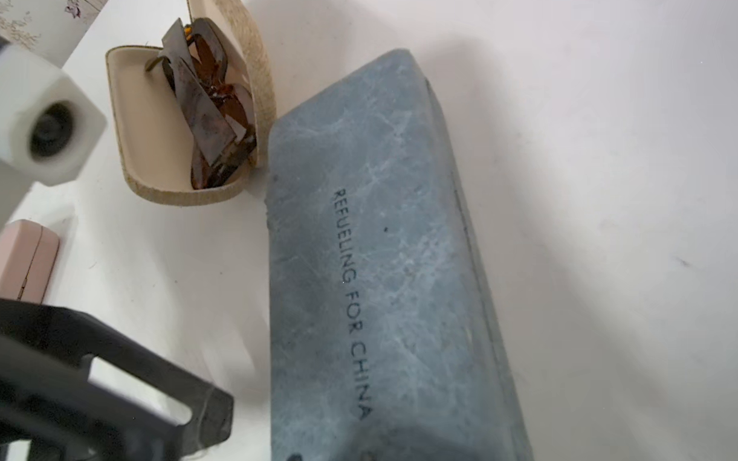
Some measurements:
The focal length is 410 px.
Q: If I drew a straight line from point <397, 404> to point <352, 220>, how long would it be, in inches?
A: Best guess: 2.0 in.
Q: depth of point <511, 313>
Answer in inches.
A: Maybe 5.1 in.
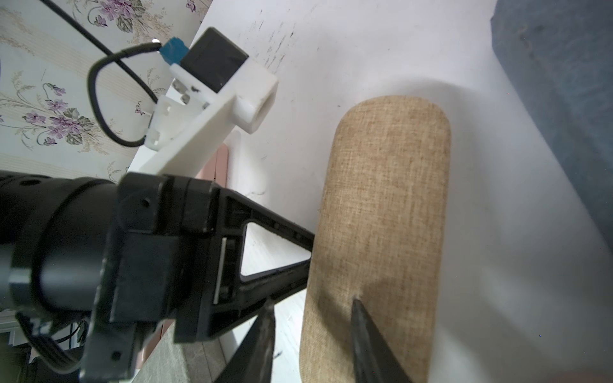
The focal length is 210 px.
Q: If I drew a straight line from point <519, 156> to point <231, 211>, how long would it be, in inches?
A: Best guess: 5.6 in.
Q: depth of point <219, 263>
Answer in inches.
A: Maybe 3.7 in.
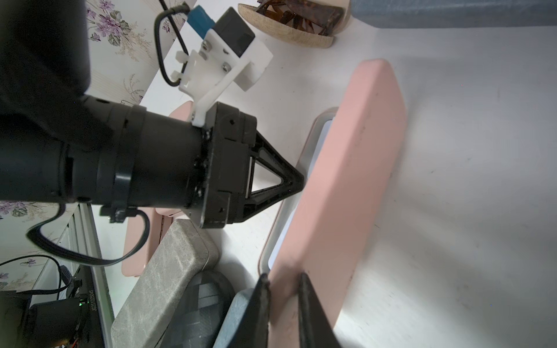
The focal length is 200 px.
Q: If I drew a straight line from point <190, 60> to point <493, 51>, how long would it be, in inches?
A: Best guess: 8.9 in.
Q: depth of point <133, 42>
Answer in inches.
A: Maybe 19.5 in.
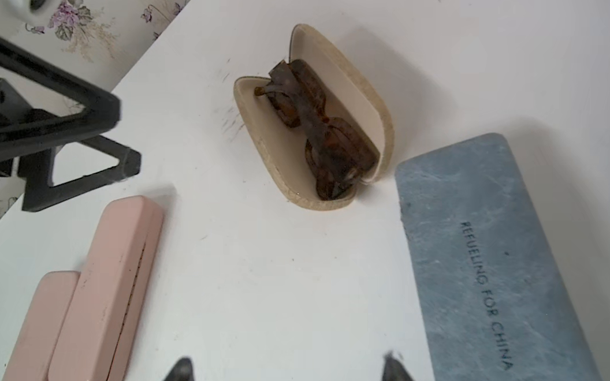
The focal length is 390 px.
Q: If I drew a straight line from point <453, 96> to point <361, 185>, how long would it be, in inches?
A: Best guess: 3.6 in.
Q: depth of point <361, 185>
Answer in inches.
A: Maybe 11.5 in.
